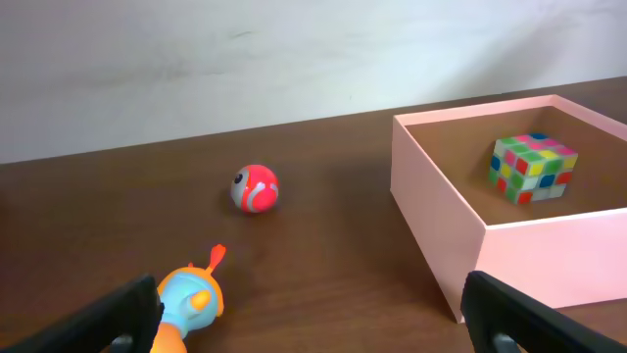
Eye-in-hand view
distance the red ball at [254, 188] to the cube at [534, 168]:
30.6 centimetres
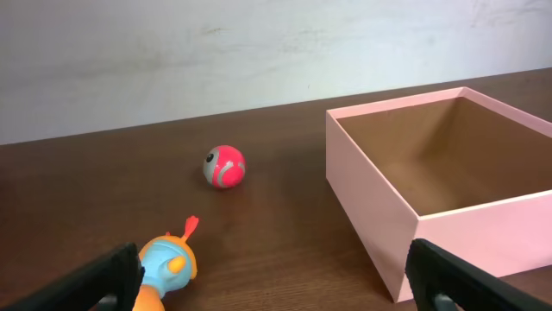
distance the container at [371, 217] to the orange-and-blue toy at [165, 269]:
19.3 centimetres
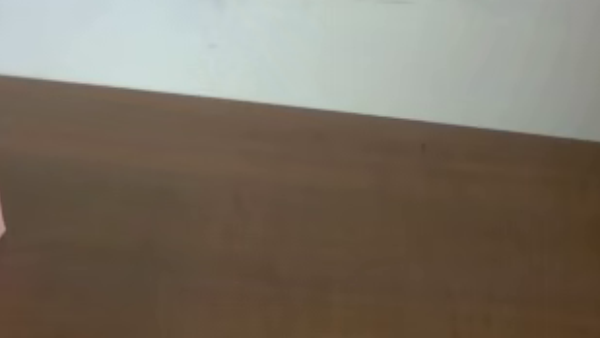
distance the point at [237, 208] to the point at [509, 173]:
25.1 centimetres
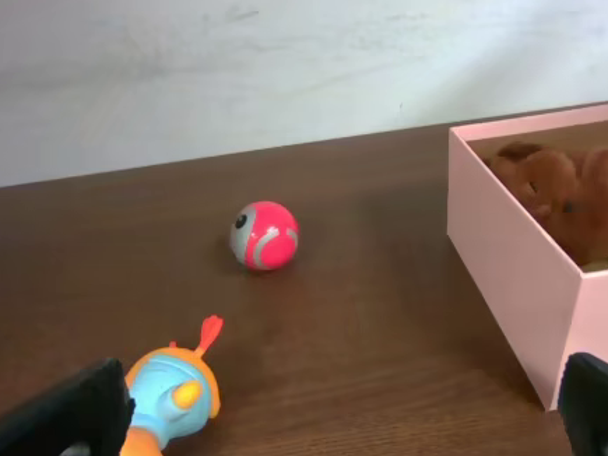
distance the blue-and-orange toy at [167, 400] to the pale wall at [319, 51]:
45.0 centimetres
